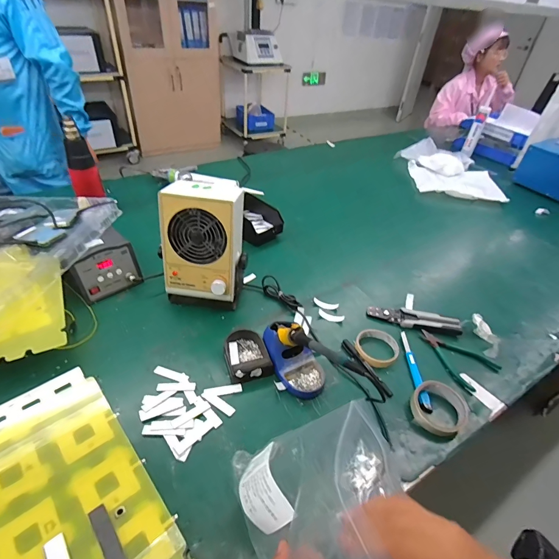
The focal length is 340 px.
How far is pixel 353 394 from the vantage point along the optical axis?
0.598 metres

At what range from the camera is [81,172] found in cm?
87.4

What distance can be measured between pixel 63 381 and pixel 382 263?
2.444ft

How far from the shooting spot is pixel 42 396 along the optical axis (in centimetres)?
41.2

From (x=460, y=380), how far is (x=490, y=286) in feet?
1.077

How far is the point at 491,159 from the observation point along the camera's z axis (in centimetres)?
144.2

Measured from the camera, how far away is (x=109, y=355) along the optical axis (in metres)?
0.626

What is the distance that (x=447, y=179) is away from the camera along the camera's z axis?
1261mm

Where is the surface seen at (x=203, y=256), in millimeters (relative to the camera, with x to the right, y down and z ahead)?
(-146, -44, 653)

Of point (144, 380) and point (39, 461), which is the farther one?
point (144, 380)

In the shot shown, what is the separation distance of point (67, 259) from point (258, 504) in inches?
22.50

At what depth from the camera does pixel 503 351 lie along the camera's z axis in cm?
69.5

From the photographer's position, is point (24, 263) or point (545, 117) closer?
point (24, 263)

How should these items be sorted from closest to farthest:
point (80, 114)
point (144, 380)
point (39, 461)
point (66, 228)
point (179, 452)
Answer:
point (39, 461) → point (179, 452) → point (144, 380) → point (66, 228) → point (80, 114)

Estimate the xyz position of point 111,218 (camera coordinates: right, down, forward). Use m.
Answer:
(-0.380, -0.137, 0.770)

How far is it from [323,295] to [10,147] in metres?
1.121

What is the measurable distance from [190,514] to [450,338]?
57.3 cm

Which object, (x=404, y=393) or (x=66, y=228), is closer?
(x=404, y=393)

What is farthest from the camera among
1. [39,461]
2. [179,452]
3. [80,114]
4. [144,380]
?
[80,114]

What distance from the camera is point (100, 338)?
0.661 m

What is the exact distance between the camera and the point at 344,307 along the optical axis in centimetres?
77.0

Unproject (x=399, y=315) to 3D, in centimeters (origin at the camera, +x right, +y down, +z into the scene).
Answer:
(26.3, 7.9, 74.3)

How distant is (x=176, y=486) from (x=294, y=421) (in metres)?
0.193
